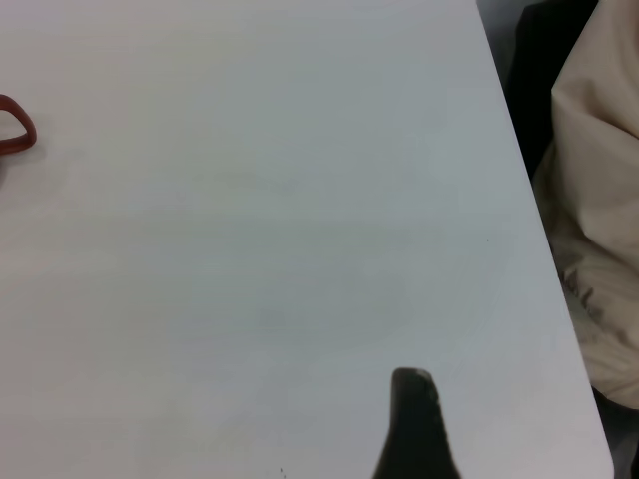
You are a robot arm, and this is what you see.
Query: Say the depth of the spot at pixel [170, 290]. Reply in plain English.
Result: Looking through the camera, the spot at pixel [170, 290] is about 50.0cm away.
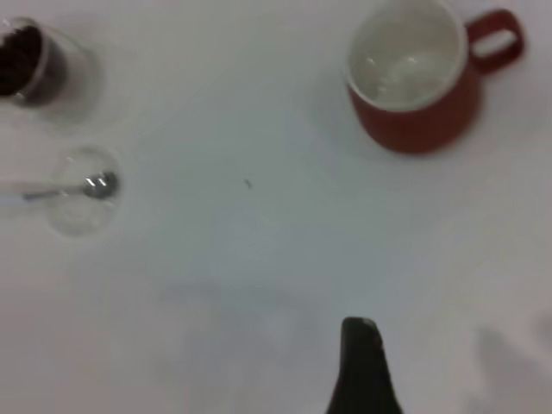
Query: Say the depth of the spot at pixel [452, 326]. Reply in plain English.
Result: Looking through the camera, the spot at pixel [452, 326] is about 38.3cm away.
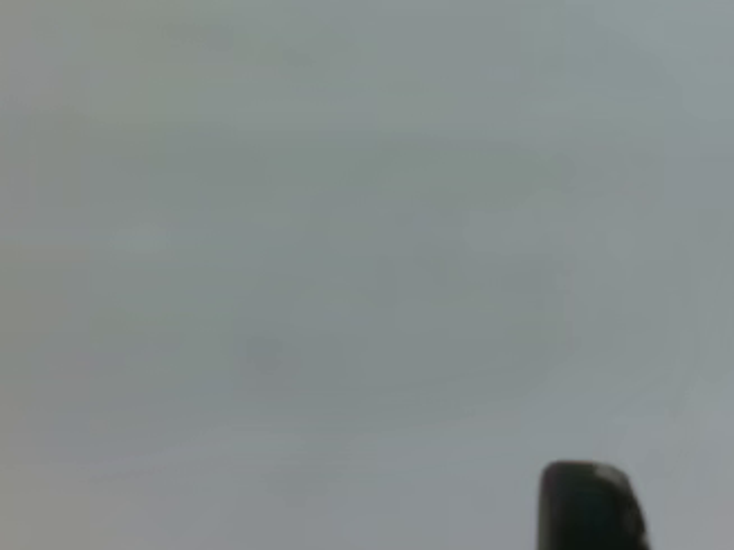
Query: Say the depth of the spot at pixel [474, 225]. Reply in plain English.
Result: Looking through the camera, the spot at pixel [474, 225] is about 53.2cm away.
